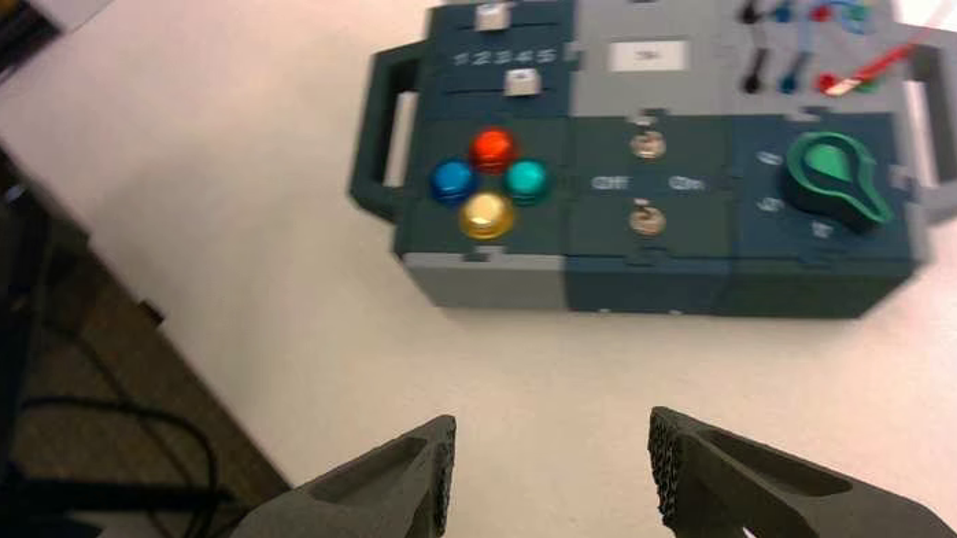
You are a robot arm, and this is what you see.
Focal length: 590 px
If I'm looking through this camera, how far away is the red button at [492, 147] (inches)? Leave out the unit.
14.5

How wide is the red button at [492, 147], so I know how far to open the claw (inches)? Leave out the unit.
1.1

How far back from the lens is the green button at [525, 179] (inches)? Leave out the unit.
14.1

